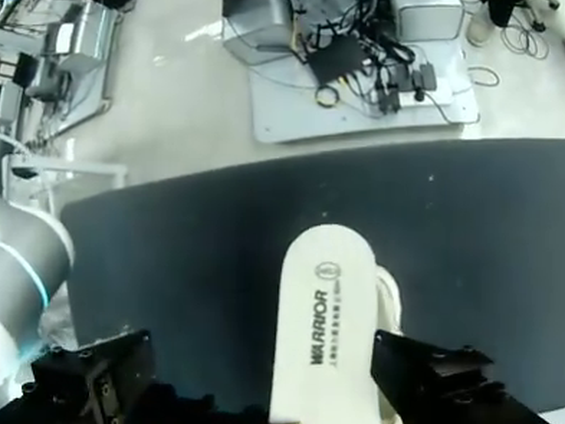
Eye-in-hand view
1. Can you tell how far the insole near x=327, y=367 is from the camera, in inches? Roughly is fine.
7 in
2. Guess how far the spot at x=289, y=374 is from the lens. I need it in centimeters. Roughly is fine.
19 cm
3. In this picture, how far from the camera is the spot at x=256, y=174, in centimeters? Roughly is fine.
37 cm
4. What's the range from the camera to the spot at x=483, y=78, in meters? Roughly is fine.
0.87 m
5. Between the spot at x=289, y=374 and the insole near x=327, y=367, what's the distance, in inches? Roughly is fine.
1 in
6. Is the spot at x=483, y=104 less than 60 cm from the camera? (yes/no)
No
